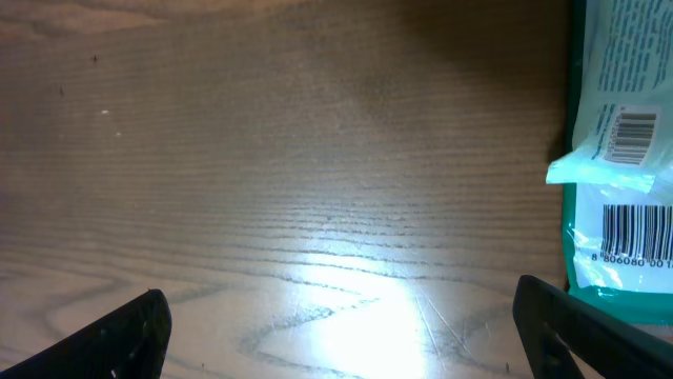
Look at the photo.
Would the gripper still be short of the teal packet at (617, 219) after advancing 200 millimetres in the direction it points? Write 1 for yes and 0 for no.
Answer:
0
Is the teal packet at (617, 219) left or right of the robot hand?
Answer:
right
